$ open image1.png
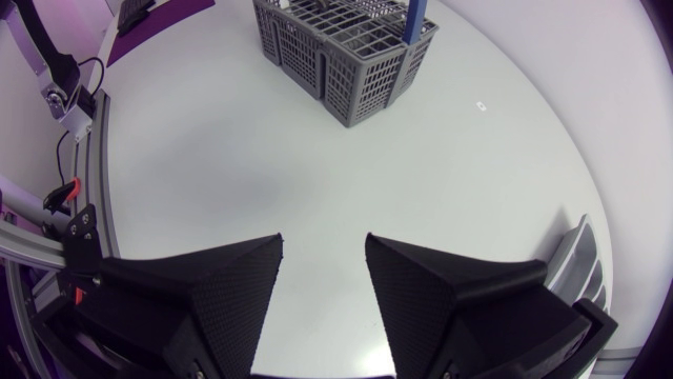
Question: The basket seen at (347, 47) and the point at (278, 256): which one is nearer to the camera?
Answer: the point at (278, 256)

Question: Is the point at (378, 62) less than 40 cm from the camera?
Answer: yes

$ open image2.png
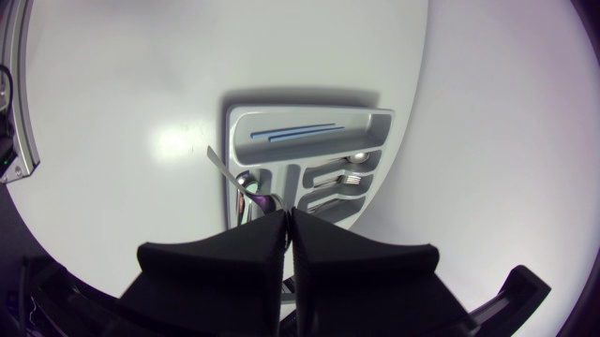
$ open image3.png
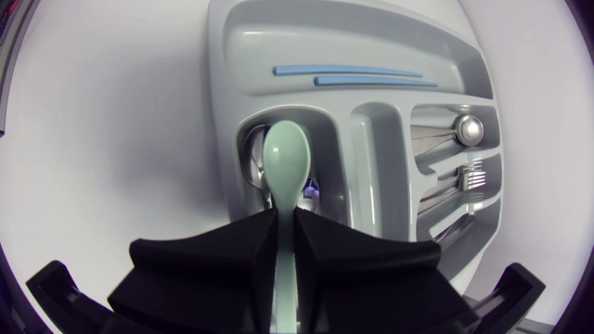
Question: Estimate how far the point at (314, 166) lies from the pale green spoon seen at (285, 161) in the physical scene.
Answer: 4.9 cm

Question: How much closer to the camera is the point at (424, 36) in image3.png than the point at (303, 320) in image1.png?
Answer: 5.1 cm

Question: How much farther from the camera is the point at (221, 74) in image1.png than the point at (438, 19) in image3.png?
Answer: 11.1 cm

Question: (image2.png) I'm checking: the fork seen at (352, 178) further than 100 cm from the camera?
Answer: no

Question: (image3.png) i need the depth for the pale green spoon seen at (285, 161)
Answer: 10.2 cm

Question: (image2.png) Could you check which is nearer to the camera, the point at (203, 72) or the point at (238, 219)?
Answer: the point at (203, 72)

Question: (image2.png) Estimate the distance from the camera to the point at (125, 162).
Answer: 21.7 cm

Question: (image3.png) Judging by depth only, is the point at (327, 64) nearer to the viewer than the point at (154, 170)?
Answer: no

